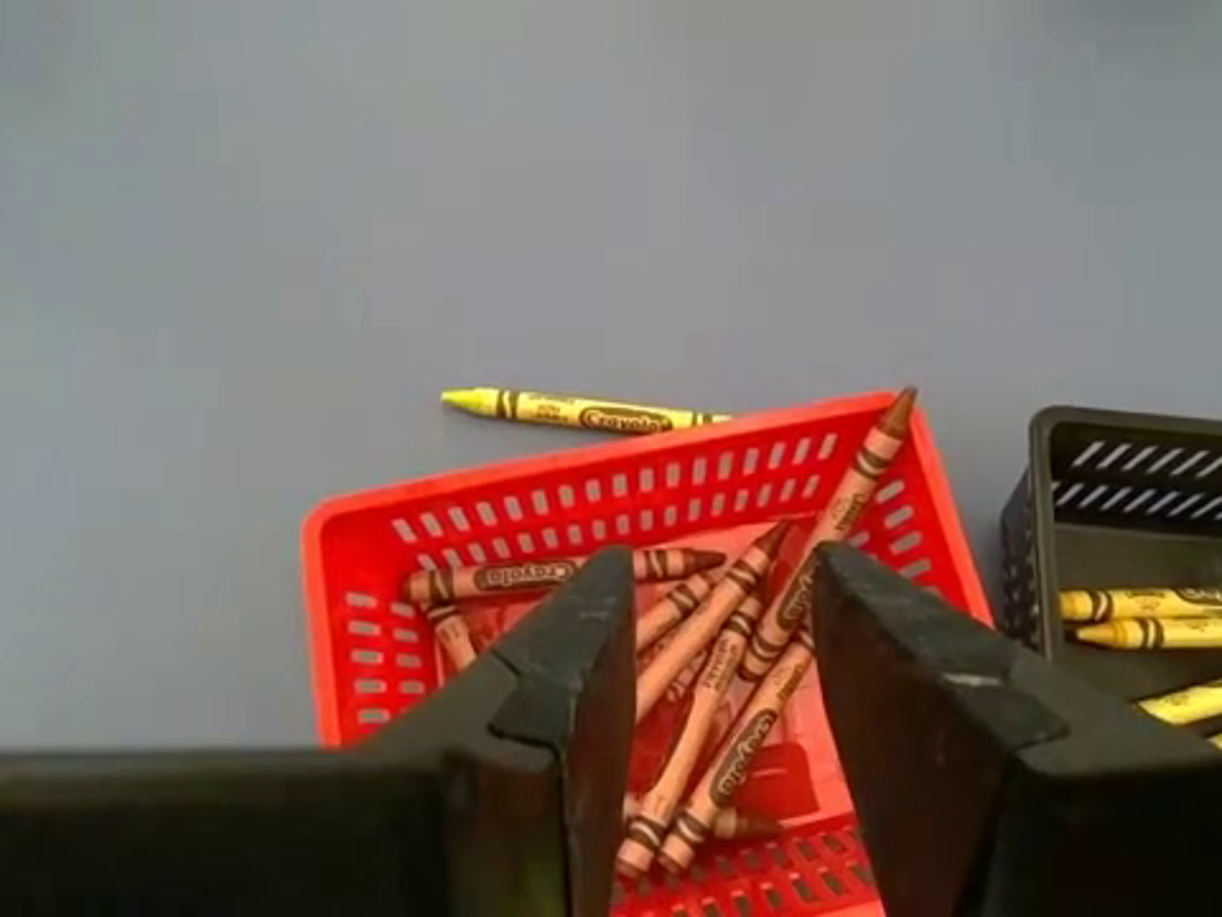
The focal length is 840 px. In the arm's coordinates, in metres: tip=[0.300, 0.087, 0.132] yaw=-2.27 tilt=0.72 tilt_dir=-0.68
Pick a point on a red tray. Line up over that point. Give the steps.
Red tray: at (380, 599)
Spot straight below the gripper: (687, 689)
Offset right in the picture ≈ -0.078 m
Offset up in the picture ≈ 0.020 m
Picture right, in the arm's axes = (cos(yaw), sin(yaw)) = (cos(-2.27), sin(-2.27)) = (-0.644, -0.765)
Picture up, in the arm's axes = (-sin(yaw), cos(yaw)) = (0.765, -0.644)
Move = offset right × picture right + offset up × picture up = -0.078 × (-0.644, -0.765) + 0.020 × (0.765, -0.644) = (0.066, 0.047) m
Target = tip + move = (0.300, 0.087) + (0.066, 0.047) = (0.366, 0.134) m
Distance to move = √(0.066² + 0.047²) = 0.081 m
Already lined up (within 0.02 m)? 0.081 ≥ 0.02, so no
